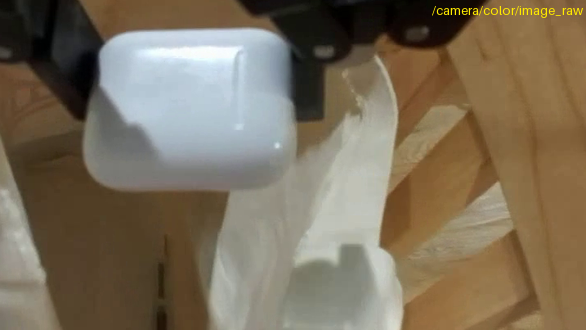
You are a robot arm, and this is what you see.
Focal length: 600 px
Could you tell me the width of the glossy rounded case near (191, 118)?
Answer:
54 mm
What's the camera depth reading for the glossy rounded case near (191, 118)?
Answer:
150 mm
